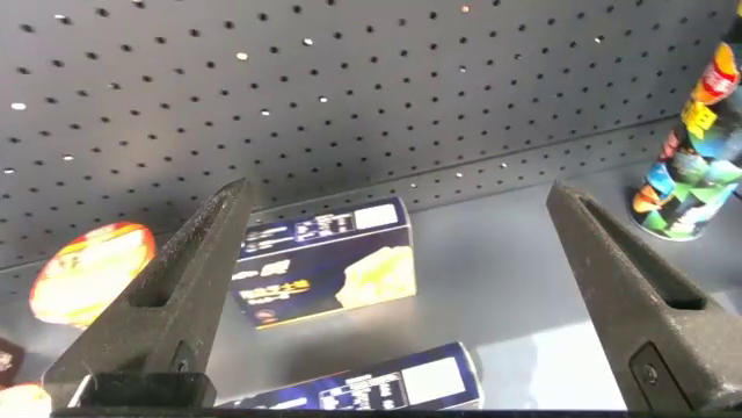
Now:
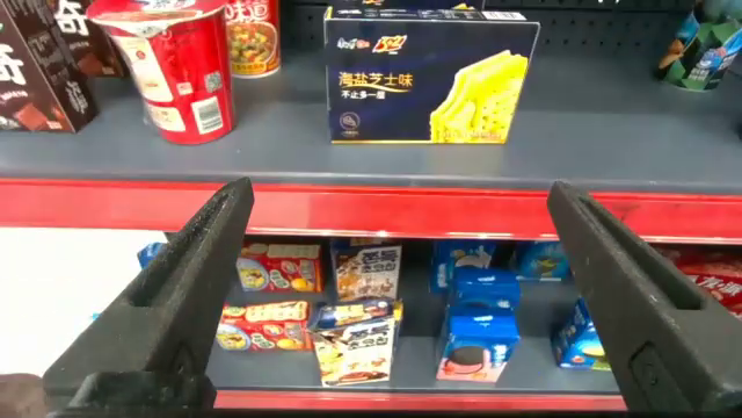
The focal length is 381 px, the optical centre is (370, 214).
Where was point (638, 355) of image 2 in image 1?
on the gripper
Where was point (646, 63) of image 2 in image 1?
[617, 183]
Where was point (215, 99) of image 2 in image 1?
out of view
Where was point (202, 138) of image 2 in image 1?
out of view
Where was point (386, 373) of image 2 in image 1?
out of view
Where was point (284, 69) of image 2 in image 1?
hidden
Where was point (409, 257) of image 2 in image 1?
hidden
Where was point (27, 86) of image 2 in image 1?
out of view
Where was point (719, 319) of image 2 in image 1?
on the gripper
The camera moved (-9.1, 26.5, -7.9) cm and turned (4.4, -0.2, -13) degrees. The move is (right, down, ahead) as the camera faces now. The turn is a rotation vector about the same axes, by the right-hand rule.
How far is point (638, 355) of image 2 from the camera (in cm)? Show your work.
Match in image 1: it moves with the camera, so can't triangulate
Depth ≈ 8.2 cm
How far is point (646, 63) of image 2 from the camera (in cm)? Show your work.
Match in image 1: (617, 183)
Lens distortion: small
Without the rotation = (617, 183) rotated by (-4.4, 0.2, 13) degrees = (617, 269)
Parallax in y = 269 − 63 = 206 px
Pixels from centre = 269 − 214 = 55 px
Depth = (focal length × move down − pixels from centre × move ahead) ÷ parallax = (381 × 26.5 − 55 × (-7.9)) ÷ 206 = (10096.5 − (-434.5)) ÷ 206 = 10531 ÷ 206 = 51.1 cm
